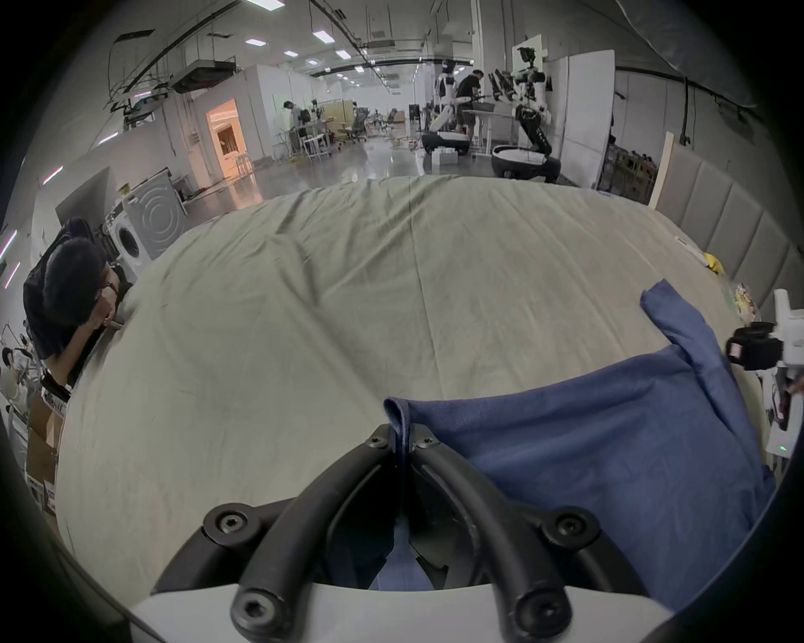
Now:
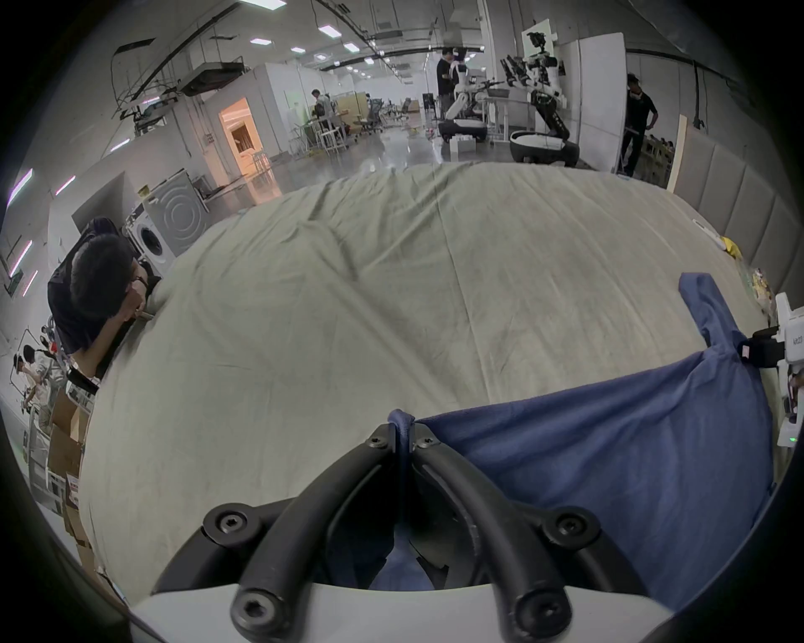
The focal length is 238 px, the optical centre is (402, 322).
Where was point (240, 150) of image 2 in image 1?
[225, 152]
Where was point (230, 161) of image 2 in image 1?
[213, 163]
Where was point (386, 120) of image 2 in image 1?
[371, 129]
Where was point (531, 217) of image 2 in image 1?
[508, 236]
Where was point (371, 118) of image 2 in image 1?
[356, 126]
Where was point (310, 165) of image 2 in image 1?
[292, 171]
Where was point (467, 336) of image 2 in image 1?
[431, 373]
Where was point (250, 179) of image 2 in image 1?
[232, 182]
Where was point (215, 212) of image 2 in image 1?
[194, 215]
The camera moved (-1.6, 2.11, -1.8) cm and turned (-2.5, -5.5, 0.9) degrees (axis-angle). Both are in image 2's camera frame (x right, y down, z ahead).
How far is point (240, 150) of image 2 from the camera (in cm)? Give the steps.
Same point in image 1: (225, 152)
Lens distortion: too large to triangulate
Depth by eye ≈ 446.1 cm
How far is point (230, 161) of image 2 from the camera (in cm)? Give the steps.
Same point in image 1: (213, 163)
Lens distortion: too large to triangulate
Depth by eye ≈ 444.4 cm
